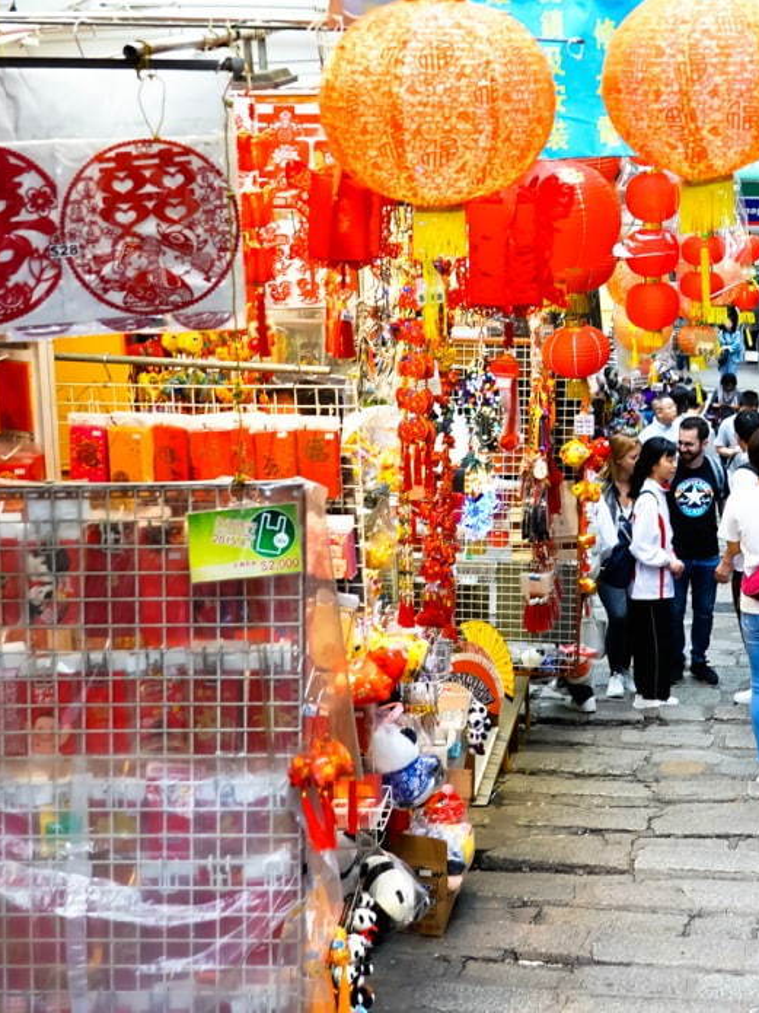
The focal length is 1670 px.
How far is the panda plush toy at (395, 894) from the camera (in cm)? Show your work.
Endpoints: (364, 856), (420, 918)
True size ~ 34.4 cm
Apparent size = sqrt((420 - 364)**2 + (918 - 856)**2) = 84 px
Depth = focal length * true size / apparent size = 1670 * 34.4 / 84 = 683.9 cm
